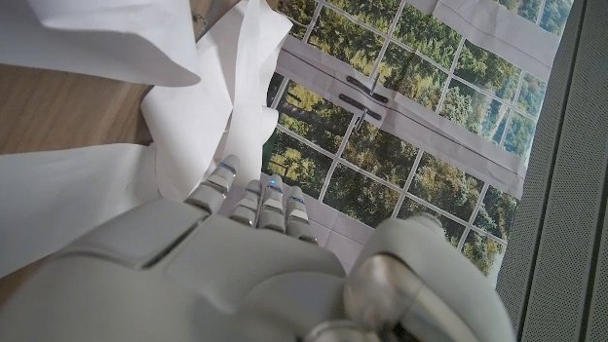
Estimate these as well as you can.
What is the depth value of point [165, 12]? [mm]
101
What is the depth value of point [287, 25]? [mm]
406
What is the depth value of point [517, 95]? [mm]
609
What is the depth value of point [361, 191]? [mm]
574
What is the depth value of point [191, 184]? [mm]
236
